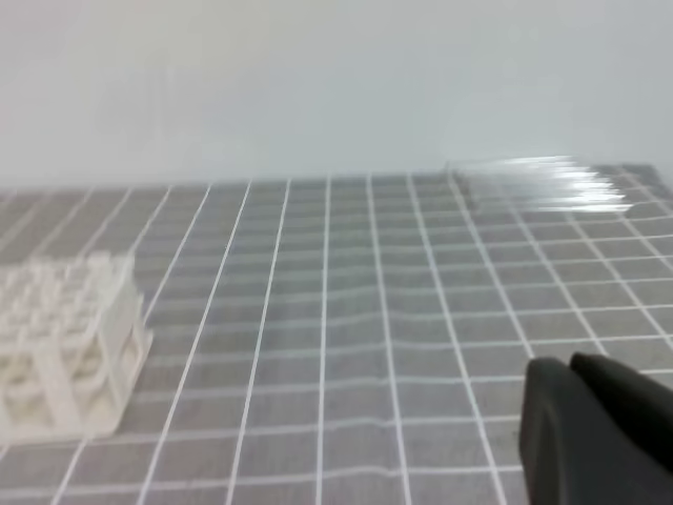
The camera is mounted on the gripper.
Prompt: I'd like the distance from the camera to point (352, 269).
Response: 553 millimeters.

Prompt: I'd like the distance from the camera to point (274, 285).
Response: 537 millimeters.

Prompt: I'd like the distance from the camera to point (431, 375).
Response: 418 millimeters.

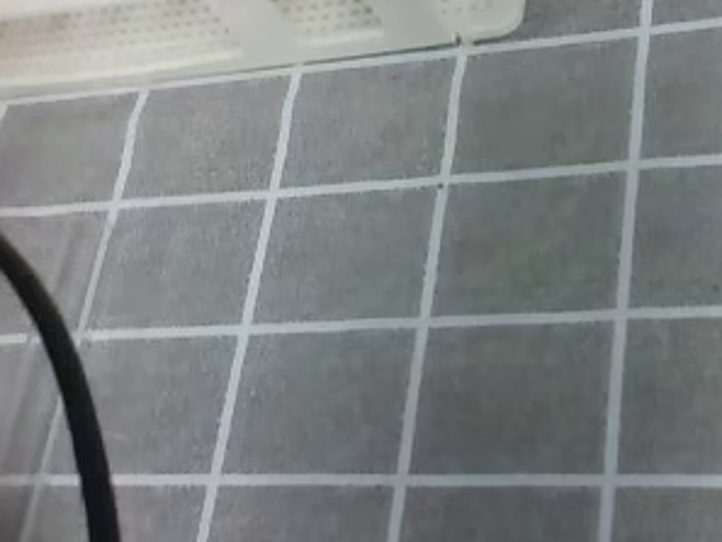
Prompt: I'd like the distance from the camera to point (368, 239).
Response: 362 millimeters.

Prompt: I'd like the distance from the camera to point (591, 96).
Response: 355 millimeters.

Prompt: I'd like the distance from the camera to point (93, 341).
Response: 382 millimeters.

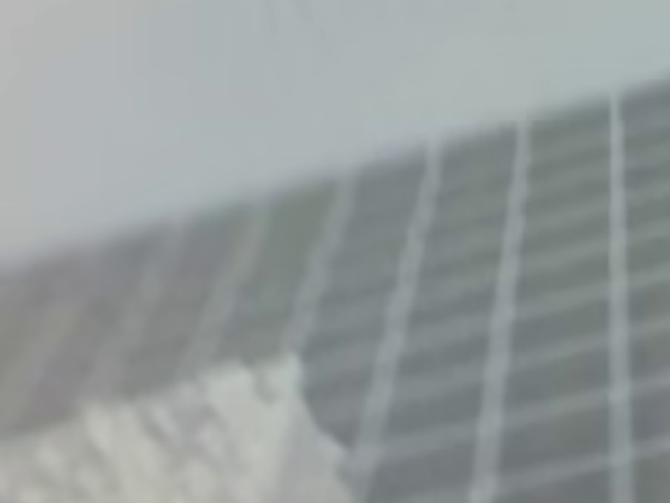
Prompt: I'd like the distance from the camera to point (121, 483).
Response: 461 millimeters.

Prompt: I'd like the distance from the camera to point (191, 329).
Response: 704 millimeters.

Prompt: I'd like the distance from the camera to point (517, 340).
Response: 579 millimeters.

